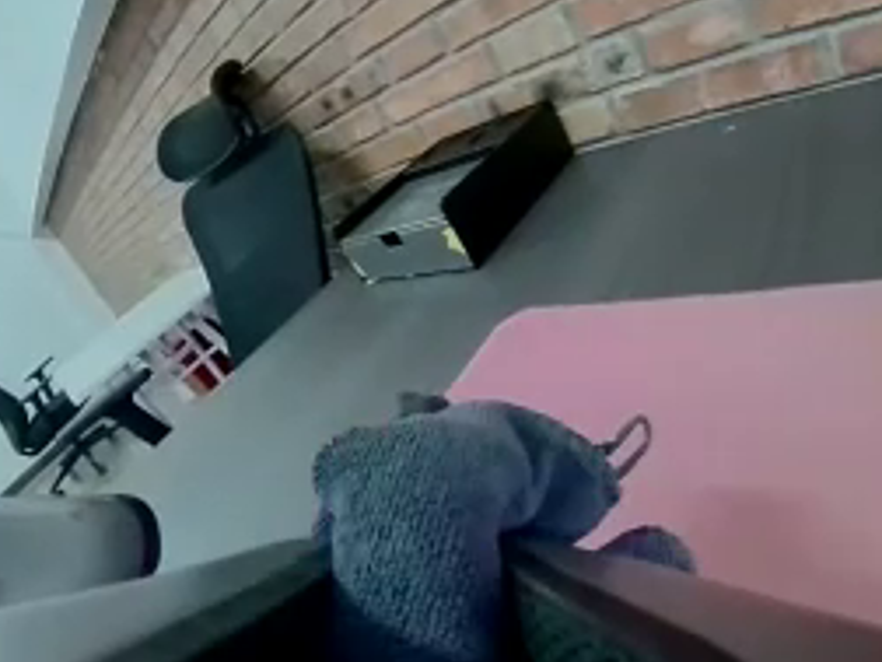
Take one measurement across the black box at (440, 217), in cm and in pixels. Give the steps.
Real size: about 29.2 cm
Edge pixels: (373, 278), (553, 117)
Apparent size = sqrt((553 - 373)^2 + (278 - 117)^2) = 241 px
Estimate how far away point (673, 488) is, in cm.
21.0
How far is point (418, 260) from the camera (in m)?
0.565
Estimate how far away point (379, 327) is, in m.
0.530
